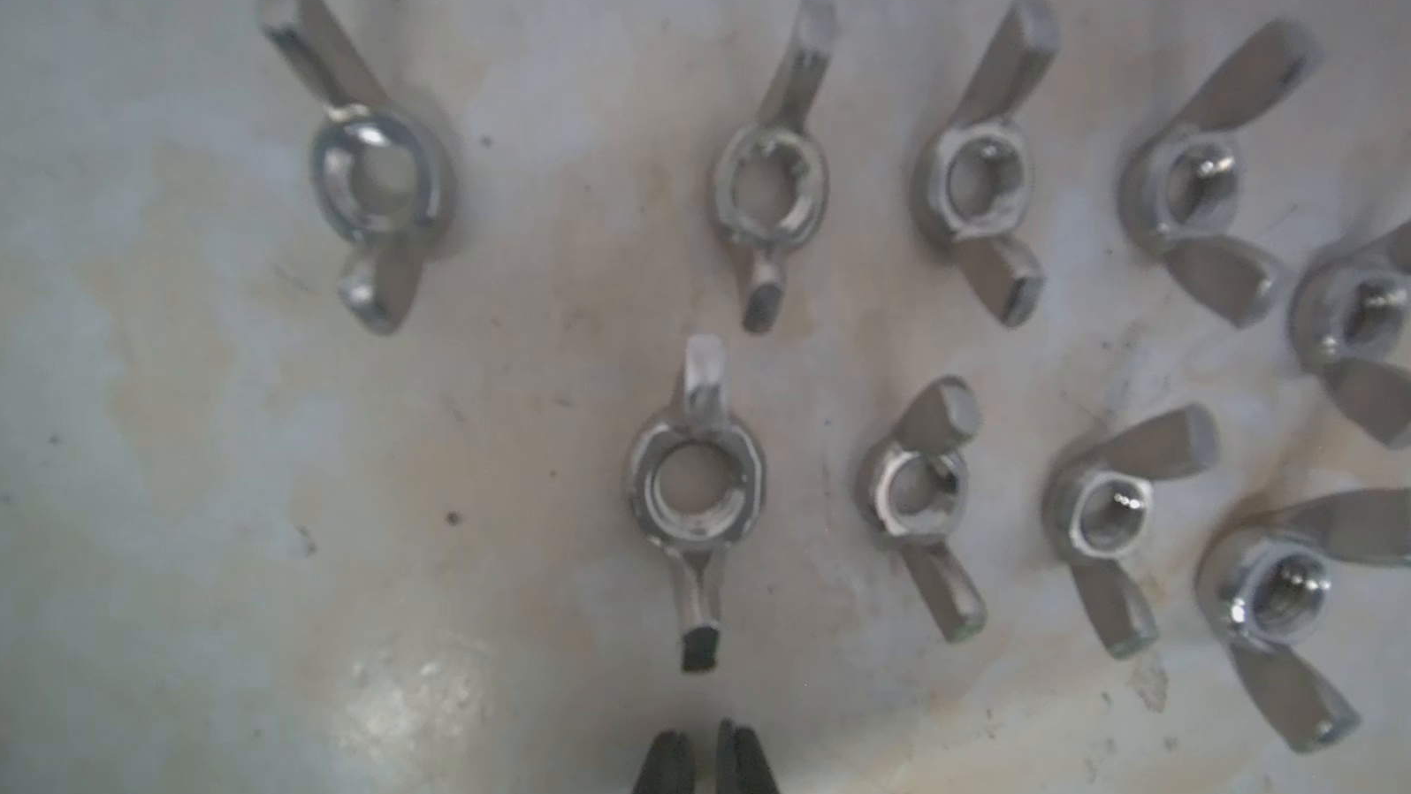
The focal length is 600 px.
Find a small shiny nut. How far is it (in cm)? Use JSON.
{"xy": [1262, 580], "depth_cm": 9.9}
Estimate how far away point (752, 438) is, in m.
0.082
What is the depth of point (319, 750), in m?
0.087
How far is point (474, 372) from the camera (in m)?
0.080
